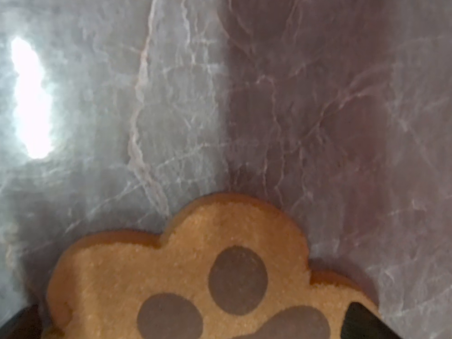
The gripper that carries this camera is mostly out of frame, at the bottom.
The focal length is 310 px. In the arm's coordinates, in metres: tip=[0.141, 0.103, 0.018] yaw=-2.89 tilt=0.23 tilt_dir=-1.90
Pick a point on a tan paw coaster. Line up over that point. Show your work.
Tan paw coaster: pixel (196, 316)
Going straight down, the gripper lands at: (186, 304)
Gap right in the image ~ 0.004 m
Gap up in the image ~ -0.005 m
Image right, in the arm's axes = (cos(yaw), sin(yaw)) = (cos(-2.89), sin(-2.89)) = (-0.969, -0.249)
Image up, in the arm's axes = (-sin(yaw), cos(yaw)) = (0.249, -0.969)
Move = gap right * image right + gap up * image up = 0.004 * (-0.969, -0.249) + (-0.005) * (0.249, -0.969) = (-0.005, 0.004) m
Target = tip + move = (0.141, 0.103) + (-0.005, 0.004) = (0.136, 0.107) m
Distance to move = sqrt((-0.005)**2 + 0.004**2) = 0.006 m
Already lined up (within 0.02 m)? 0.006 < 0.02, so yes
